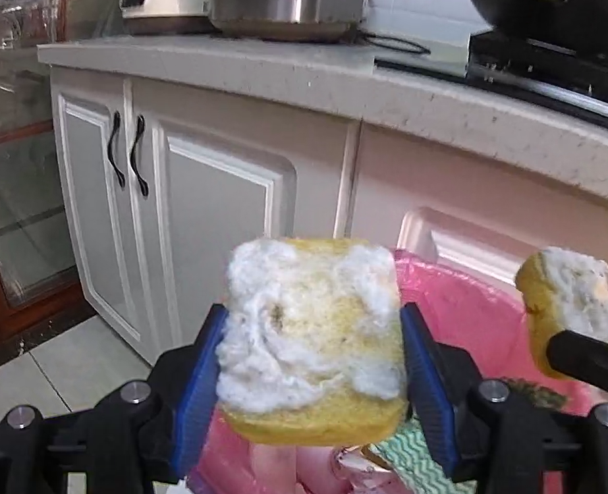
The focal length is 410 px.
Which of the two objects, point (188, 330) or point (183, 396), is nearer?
point (183, 396)

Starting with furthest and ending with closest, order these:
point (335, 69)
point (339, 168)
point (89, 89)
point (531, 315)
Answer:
point (89, 89) > point (339, 168) > point (335, 69) > point (531, 315)

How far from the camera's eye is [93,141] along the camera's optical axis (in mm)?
669

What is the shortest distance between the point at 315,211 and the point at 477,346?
0.703ft

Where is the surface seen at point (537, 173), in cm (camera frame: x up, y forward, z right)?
(5.3, 27.0, 17.8)

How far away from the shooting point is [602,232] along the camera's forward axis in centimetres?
25.5

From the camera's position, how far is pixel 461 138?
0.278 metres

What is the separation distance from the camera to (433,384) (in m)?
0.084

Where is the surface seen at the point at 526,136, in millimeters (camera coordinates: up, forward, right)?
(75, 248, 157)

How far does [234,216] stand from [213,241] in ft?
0.224

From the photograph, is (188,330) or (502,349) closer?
(502,349)

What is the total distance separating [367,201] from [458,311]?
0.453 feet

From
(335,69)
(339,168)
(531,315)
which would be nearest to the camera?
(531,315)

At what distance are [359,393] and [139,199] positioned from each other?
2.009ft

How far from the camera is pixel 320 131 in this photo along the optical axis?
37.7 cm

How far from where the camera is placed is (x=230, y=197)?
49.5 cm

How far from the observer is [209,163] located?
49.6 cm

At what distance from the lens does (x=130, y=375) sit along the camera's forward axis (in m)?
0.969

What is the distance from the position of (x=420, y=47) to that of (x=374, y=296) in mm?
777

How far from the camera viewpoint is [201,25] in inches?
29.99

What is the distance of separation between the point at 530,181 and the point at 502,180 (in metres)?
0.024

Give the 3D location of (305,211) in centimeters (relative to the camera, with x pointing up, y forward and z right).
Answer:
(3.7, 43.1, 0.2)

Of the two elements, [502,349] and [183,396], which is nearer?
[183,396]
